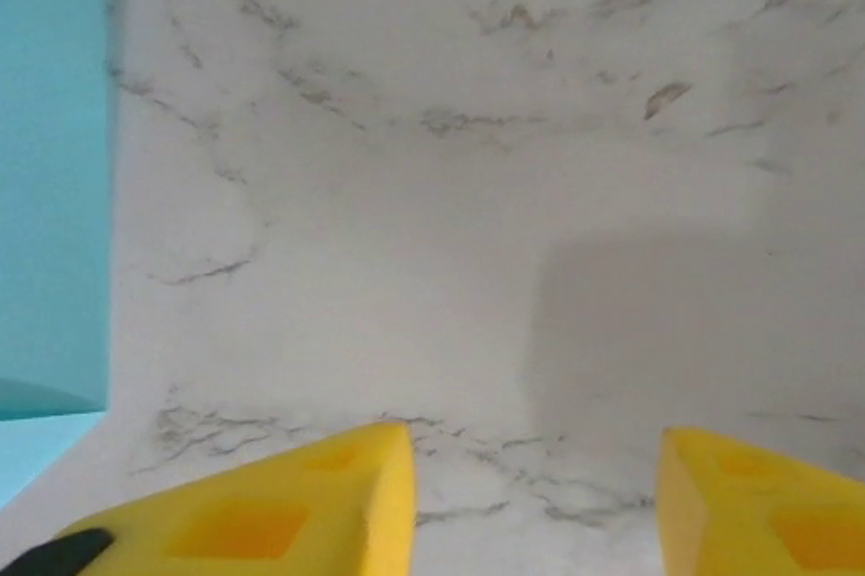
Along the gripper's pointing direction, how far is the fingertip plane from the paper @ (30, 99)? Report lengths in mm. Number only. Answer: 87
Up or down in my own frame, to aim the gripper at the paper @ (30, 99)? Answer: up
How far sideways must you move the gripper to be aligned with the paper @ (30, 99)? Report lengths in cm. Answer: 12 to the left
